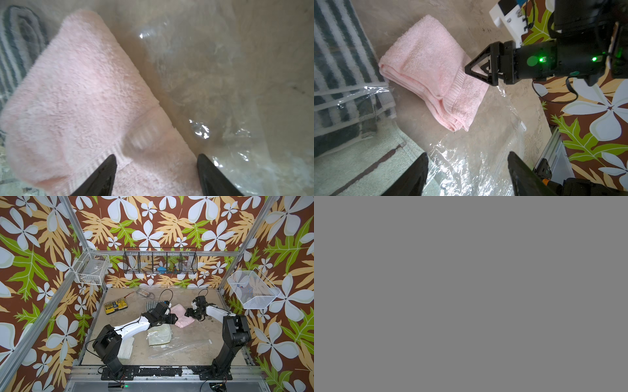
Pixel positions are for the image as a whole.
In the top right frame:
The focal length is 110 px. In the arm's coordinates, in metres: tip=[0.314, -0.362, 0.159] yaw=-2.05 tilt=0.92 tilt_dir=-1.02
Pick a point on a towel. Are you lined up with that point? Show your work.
Towel: pixel (433, 73)
Spot straight below the gripper: (428, 142)
Gap right in the picture ≈ -0.013 m (as if seen from straight overhead; perspective puts the point's pixel right of the landing spot)
Gap up in the picture ≈ 0.116 m
Picture right, in the arm's axes = (cos(yaw), sin(yaw)) = (cos(-2.05), sin(-2.05)) = (-0.461, -0.887)
Picture up, in the arm's axes = (-sin(yaw), cos(yaw)) = (0.887, -0.461)
Move = gap right × picture right + gap up × picture up = -0.013 × (-0.461, -0.887) + 0.116 × (0.887, -0.461) = (0.109, -0.042) m
Goal = tip + move = (0.314, -0.362) + (0.109, -0.042) = (0.423, -0.404) m
Length of the move = √(0.109² + (-0.042)²) = 0.117 m
Lined up (within 0.02 m)? 0.117 ≥ 0.02, so no
